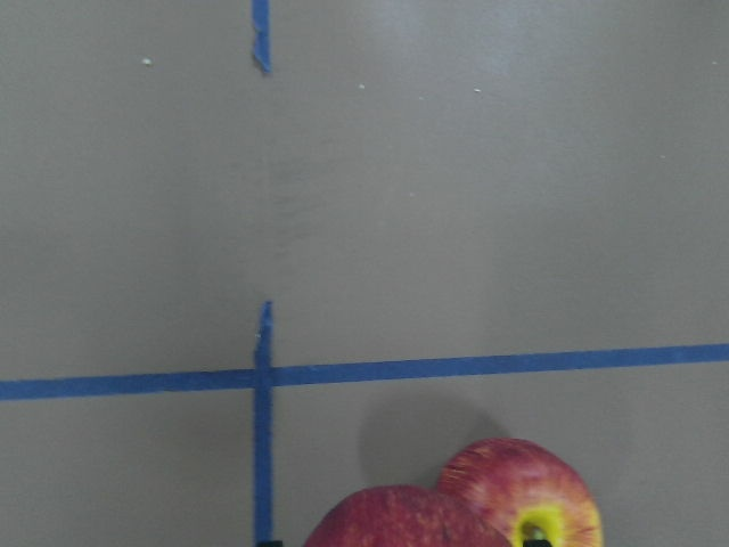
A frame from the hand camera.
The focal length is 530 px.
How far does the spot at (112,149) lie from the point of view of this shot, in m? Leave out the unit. 0.286
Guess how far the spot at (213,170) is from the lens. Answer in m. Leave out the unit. 0.288
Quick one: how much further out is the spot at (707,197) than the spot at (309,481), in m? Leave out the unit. 0.043
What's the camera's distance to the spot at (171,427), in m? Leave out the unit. 0.267
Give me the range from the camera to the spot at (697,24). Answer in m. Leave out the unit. 0.328
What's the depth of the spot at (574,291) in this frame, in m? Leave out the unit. 0.294
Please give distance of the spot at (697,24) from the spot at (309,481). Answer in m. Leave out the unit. 0.357
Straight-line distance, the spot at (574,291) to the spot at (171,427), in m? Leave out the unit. 0.227
